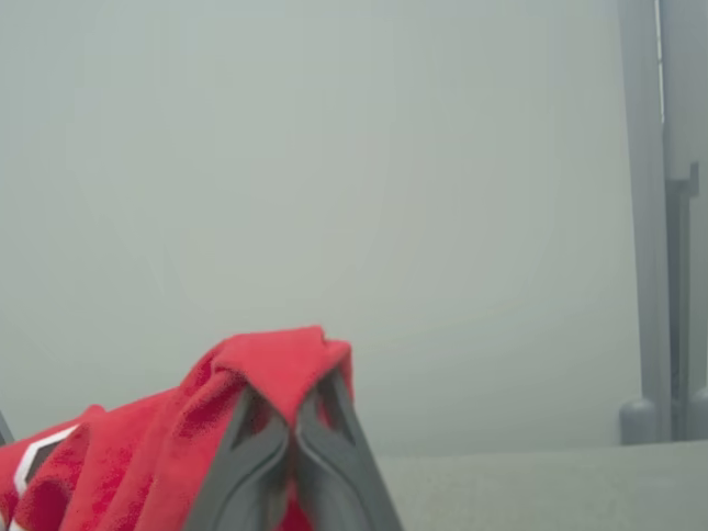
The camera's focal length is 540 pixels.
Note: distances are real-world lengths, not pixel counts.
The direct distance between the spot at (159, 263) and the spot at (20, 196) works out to 22 cm.
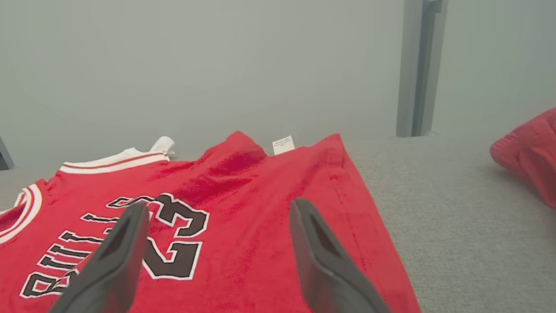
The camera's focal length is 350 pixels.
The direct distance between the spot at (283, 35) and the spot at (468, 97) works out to 36 cm.
